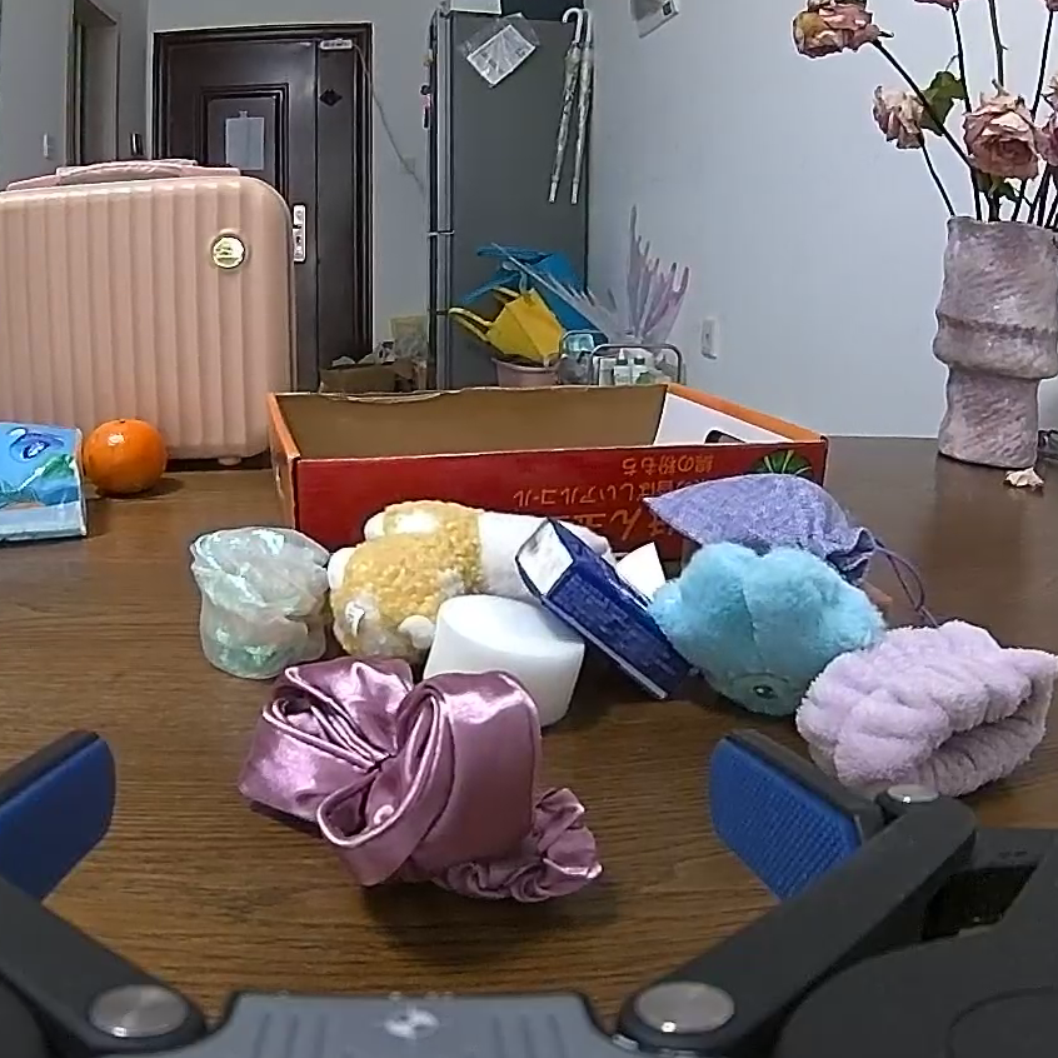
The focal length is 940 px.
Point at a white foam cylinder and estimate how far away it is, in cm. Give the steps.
Location: (480, 635)
Endpoints: (436, 623), (576, 681)
Span in the image = sqrt((576 - 436)**2 + (681 - 623)**2) = 152 px
Actual span ~ 5.8 cm
Depth = focal length * actual span / span in the image = 940 * 5.8 / 152 = 35.9 cm
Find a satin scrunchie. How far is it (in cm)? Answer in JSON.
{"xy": [410, 777], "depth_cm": 21.8}
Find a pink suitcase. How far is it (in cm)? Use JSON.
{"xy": [98, 292], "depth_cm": 70.2}
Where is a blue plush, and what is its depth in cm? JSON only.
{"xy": [758, 624], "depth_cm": 32.8}
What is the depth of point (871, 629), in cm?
31.1
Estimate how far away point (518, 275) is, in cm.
300.5
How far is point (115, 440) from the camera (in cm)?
66.7
